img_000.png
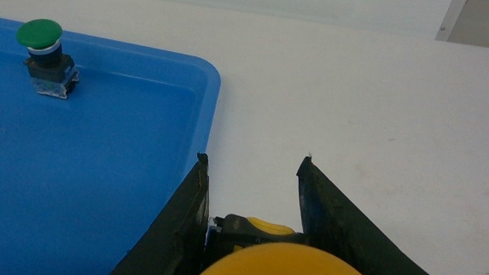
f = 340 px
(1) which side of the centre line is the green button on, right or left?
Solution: Left.
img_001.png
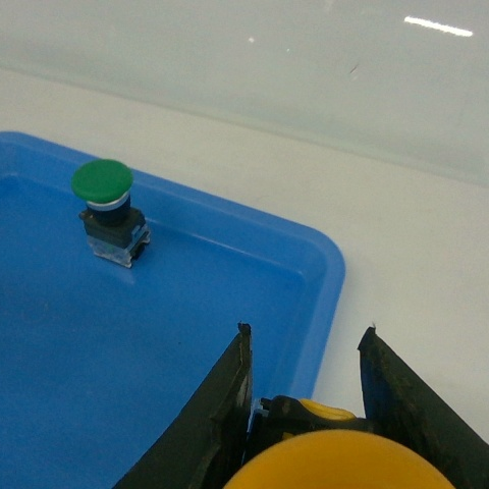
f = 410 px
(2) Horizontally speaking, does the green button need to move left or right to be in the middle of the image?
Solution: Right.
